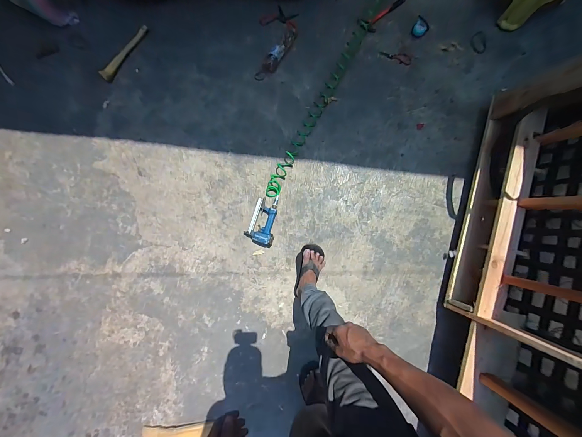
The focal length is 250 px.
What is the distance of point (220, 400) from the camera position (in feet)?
3.638

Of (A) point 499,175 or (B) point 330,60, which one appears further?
(B) point 330,60

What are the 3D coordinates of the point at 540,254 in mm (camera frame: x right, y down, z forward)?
(998, 143, 997)

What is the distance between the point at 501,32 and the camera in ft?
3.865

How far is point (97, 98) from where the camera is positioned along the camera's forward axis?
126.2 centimetres

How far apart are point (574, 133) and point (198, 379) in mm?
1808

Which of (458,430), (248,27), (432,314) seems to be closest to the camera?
(458,430)

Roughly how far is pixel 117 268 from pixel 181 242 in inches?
12.36

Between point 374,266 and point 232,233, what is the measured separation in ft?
2.227

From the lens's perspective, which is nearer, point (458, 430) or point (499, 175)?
point (458, 430)

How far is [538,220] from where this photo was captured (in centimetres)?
101.6

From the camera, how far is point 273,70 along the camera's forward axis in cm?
121.9

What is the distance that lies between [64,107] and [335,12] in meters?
1.444

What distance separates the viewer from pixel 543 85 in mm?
895

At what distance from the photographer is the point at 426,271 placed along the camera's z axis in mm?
1148

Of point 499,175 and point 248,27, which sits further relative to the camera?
point 248,27

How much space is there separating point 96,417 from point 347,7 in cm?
219.7

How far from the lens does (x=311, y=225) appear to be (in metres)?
1.174

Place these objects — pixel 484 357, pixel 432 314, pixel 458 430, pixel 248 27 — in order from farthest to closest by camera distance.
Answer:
pixel 248 27 > pixel 432 314 > pixel 484 357 > pixel 458 430

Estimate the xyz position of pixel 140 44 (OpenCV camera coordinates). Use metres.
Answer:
(-0.770, -0.890, 1.275)

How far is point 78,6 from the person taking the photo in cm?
120.5

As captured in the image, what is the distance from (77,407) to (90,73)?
157.6cm

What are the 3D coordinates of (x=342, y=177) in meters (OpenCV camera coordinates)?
(0.245, -0.195, 1.186)
